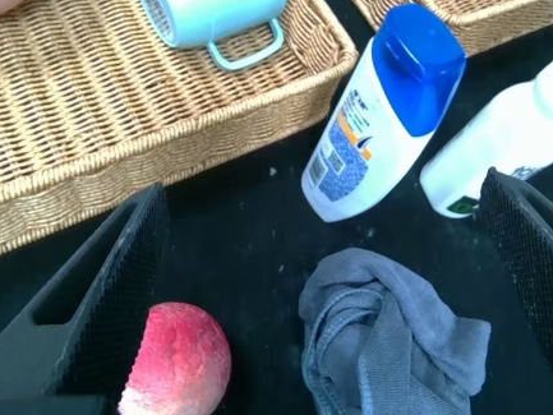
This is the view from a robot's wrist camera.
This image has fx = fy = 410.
(1) Say how far the peach seen at (176, 367) is from the spot at pixel (275, 61).
A. 123 millimetres
B. 582 millimetres
C. 57 millimetres
D. 267 millimetres
Solution: D.
(2) Is the spot at pixel (146, 368) nearer to the point the photo was taken from than the spot at pixel (216, 15)?
A. No
B. Yes
Solution: B.
(3) The peach seen at (176, 367): less than 90 millimetres from camera?
A. Yes
B. No
Solution: B.
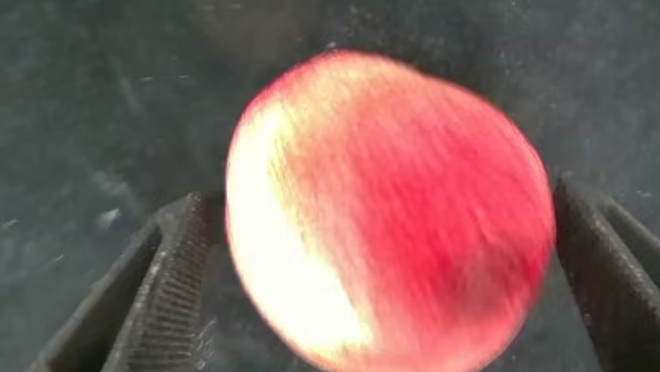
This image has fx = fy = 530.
(4) Say how far the pink-red peach seen at (385, 241) is from the spot at pixel (91, 279).
A. 40 millimetres
B. 20 millimetres
C. 167 millimetres
D. 82 millimetres
Solution: D.
(5) Is the spot at pixel (272, 45) nearer to the point the photo was taken from than the spot at pixel (492, 25)?
A. Yes
B. No
Solution: A.
(6) The pink-red peach seen at (385, 241): less than 50 millimetres from camera?
A. Yes
B. No
Solution: B.
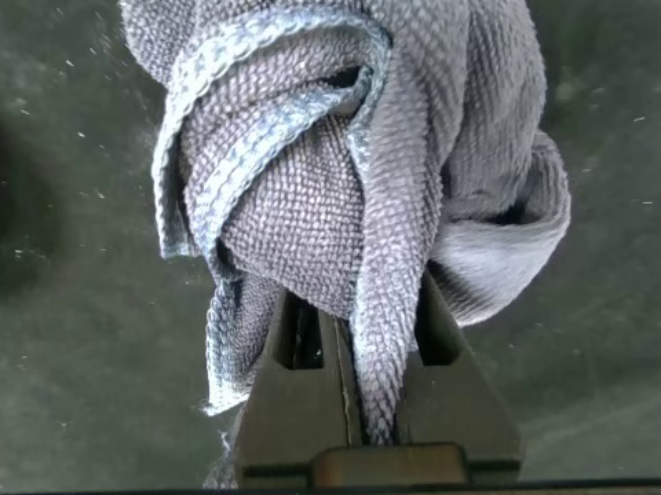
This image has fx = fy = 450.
(7) Say how far the spot at pixel (358, 200) is from the grey cloth seen at (346, 179).
Solution: 5 millimetres.
(8) Is the spot at pixel (566, 311) nearer to the point the photo was taken from than the grey cloth seen at (346, 179)?
A. Yes
B. No
Solution: B.
(9) The spot at pixel (138, 432): less than 400 millimetres from camera?
A. No
B. Yes
Solution: B.
